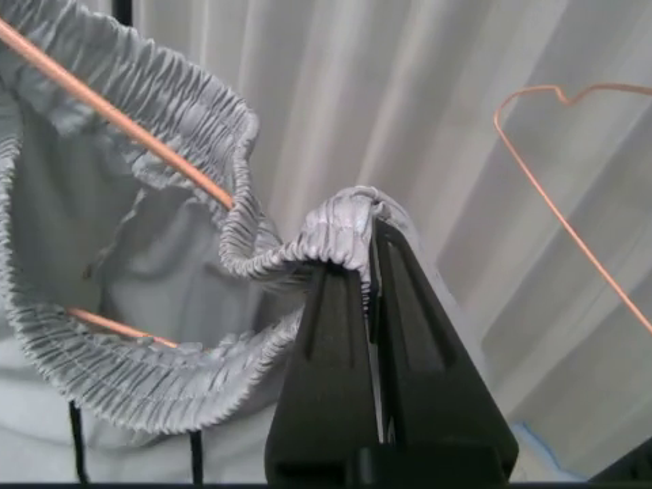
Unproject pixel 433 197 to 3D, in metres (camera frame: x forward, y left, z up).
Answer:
(1.099, -0.268, 0.116)

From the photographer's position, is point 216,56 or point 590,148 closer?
point 590,148

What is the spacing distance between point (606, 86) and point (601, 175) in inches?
6.54

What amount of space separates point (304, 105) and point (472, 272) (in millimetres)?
617

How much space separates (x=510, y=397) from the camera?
1.144 metres

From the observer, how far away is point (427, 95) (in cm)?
96.7

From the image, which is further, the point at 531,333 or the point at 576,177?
the point at 531,333

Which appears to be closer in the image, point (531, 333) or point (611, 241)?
point (611, 241)

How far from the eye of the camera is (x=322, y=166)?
1.223 m

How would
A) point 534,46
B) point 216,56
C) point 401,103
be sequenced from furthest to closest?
point 216,56 → point 401,103 → point 534,46

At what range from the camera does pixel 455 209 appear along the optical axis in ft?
3.483

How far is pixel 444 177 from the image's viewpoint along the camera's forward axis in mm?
1055

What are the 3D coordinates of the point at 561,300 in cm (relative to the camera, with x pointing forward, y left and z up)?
(99.4, -53.2, -12.8)

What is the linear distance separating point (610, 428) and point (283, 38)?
1268 millimetres

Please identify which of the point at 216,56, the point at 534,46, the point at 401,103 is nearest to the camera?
the point at 534,46

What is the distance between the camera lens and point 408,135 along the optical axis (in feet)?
3.397

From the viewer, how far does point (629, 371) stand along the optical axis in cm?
100.6

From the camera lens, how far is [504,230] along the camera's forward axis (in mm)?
1023

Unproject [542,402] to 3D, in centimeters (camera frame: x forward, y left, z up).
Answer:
(116.7, -57.6, -42.1)

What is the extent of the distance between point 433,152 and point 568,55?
336 mm

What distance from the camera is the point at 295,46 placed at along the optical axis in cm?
110.3

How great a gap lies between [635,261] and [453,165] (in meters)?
0.416

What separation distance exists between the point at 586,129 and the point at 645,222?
21.0 cm
